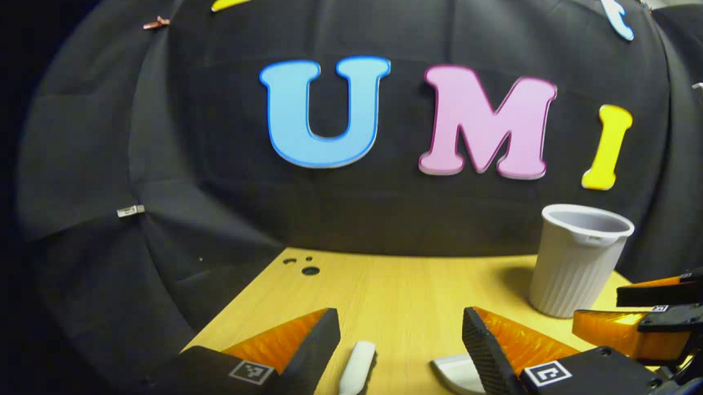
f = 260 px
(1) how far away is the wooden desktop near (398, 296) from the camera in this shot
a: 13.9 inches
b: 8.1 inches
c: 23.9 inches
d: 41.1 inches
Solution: c
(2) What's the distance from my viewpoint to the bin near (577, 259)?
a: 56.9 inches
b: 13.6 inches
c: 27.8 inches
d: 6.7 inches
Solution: b
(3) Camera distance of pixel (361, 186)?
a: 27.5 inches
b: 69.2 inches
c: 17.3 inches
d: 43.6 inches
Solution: a
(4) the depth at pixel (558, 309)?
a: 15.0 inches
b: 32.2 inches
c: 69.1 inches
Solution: a
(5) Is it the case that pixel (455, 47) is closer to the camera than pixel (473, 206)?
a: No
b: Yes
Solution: b
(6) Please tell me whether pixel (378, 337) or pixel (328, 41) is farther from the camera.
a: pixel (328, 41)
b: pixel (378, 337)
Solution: a
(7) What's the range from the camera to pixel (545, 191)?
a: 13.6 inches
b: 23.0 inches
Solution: b
